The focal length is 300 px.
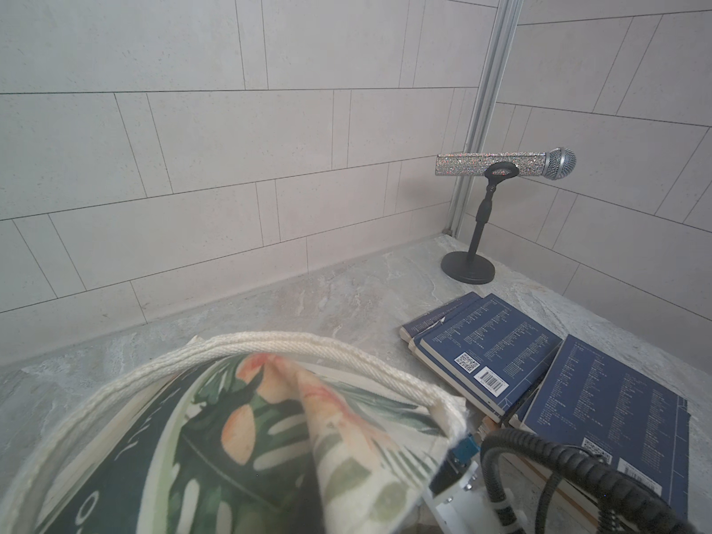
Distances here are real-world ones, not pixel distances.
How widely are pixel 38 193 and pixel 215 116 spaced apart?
0.249 metres

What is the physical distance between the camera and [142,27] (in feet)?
1.194

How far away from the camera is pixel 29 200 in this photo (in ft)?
1.194

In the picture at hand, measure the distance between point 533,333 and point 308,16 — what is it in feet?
1.908

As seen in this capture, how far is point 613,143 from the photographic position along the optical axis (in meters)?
0.581

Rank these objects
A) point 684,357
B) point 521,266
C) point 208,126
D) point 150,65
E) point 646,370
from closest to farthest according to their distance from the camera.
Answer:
point 150,65
point 208,126
point 646,370
point 684,357
point 521,266

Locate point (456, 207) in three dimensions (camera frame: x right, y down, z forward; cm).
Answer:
(27.5, -15.2, 84.9)

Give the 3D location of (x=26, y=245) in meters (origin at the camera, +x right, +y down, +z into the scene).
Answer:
(-0.452, -0.028, 0.378)

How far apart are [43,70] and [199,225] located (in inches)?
9.54

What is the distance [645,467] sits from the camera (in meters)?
0.326

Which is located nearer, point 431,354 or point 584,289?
point 431,354

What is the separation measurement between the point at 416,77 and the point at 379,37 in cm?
11.5

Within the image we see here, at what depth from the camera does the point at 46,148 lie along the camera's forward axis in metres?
0.355

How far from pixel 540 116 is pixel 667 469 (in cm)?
60.3

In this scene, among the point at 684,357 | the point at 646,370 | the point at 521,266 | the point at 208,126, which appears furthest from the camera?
the point at 521,266

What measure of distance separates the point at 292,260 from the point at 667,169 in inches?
26.74

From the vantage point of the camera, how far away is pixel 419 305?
22.52 inches

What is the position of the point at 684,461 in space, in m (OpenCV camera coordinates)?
(0.359, 0.199, 0.340)

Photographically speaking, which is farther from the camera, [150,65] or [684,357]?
[684,357]

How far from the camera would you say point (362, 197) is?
670 mm

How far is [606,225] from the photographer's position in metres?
0.614

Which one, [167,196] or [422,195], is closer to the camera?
[167,196]

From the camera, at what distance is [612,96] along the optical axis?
56.9 centimetres
